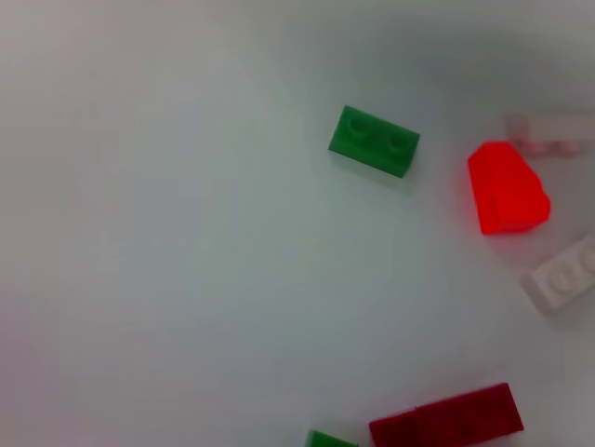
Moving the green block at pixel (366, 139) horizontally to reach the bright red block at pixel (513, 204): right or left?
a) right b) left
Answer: a) right
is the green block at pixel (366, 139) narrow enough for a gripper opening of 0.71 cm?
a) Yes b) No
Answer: b) No
